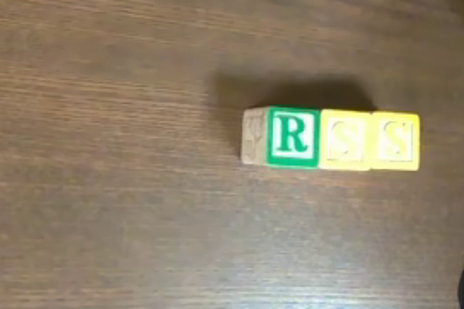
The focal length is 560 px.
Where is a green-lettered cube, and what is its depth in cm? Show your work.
Location: (280, 128)
Edges: (243, 138), (319, 138)
Size in pixels = 319 − 243 = 76 px
True size ≈ 4.0 cm
Depth = focal length × true size ÷ size in pixels = 560 × 4.0 ÷ 76 = 29.5 cm
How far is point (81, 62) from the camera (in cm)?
29.0
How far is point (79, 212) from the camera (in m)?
0.283
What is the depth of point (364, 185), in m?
0.325
